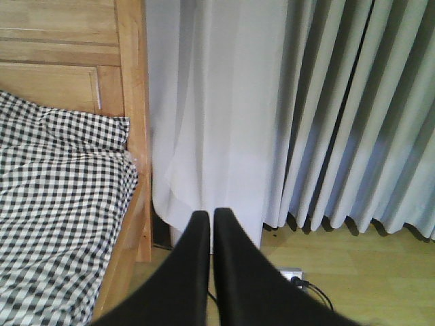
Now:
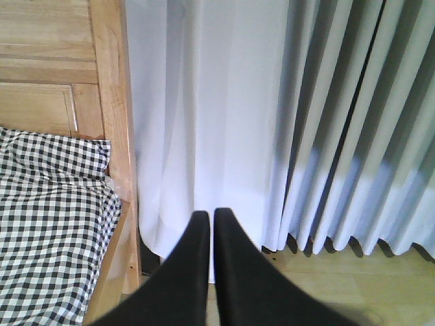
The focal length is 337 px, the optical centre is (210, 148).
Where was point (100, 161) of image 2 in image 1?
[120, 135]
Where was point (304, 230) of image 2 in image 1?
[303, 208]
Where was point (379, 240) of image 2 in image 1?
[373, 219]
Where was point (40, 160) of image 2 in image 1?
[69, 133]
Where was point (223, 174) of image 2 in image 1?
[229, 151]
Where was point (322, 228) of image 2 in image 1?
[320, 207]
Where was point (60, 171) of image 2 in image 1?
[85, 143]
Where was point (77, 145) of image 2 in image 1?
[100, 121]
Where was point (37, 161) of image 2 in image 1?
[66, 134]
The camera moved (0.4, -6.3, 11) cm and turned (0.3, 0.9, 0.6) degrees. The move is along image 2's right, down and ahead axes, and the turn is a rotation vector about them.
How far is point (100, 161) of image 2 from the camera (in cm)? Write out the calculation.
In image 1: (120, 135)
Lens distortion: small
Corrected for the turn = (120, 135) rotated by (-0.3, -0.9, -0.6) degrees = (114, 138)
Disparity in y = 138 − 161 = -23 px
Pixels from centre = 138 − 148 = -10 px
Depth = (focal length × move down − pixels from centre × move ahead) / disparity = (337 × (-6.3) − (-10) × 11) / (-23) = (-2123.1 − (-110)) / (-23) = -2013.1 / (-23) = 87.5 cm
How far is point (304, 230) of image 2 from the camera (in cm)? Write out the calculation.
In image 1: (303, 208)
Lens distortion: small
Corrected for the turn = (303, 208) rotated by (-0.3, -0.9, -0.6) degrees = (298, 209)
Disparity in y = 209 − 230 = -21 px
Pixels from centre = 209 − 148 = 61 px
Depth = (focal length × move down − pixels from centre × move ahead) / disparity = (337 × (-6.3) − 61 × 11) / (-21) = (-2123.1 − 671) / (-21) = -2794.1 / (-21) = 133.1 cm
